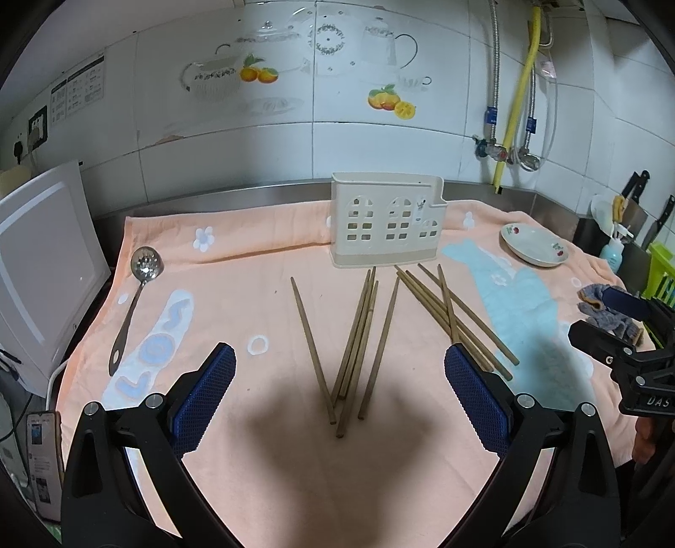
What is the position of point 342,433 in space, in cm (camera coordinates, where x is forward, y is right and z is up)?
(19.8, 0.3, -14.2)

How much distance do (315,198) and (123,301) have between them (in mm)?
385

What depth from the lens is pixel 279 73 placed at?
332 millimetres

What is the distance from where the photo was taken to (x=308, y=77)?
347 millimetres

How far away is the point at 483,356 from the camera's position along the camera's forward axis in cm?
26.7

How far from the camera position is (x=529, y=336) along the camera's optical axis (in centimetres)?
28.8

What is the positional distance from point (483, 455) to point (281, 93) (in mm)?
555

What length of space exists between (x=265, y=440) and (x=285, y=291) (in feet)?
0.700

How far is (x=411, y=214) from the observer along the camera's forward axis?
0.386 meters

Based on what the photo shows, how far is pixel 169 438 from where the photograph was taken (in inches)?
2.08

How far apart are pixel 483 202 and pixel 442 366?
0.447 m

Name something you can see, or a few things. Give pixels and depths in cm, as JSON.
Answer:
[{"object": "metal slotted spoon", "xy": [139, 287], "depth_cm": 35.3}, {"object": "cream slotted utensil holder", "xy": [386, 226], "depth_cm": 38.9}, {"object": "peach towel", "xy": [236, 295], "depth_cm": 35.1}]

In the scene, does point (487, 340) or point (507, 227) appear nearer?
point (487, 340)

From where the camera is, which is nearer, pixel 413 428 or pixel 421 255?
pixel 413 428

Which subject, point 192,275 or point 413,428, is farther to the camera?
point 192,275

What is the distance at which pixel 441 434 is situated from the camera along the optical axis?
193 mm

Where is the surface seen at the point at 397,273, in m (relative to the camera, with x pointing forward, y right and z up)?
(0.409, 0.092, -0.001)

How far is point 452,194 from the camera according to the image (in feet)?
1.680
